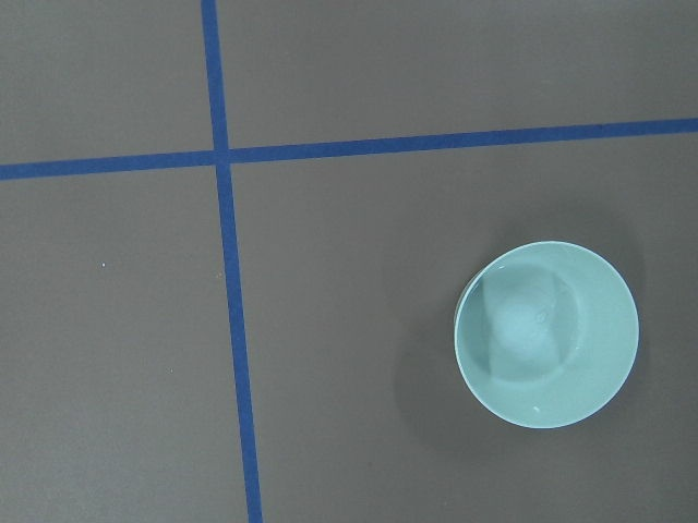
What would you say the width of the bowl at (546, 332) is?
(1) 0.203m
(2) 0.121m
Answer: 2
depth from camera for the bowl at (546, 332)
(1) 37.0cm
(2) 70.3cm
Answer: 1
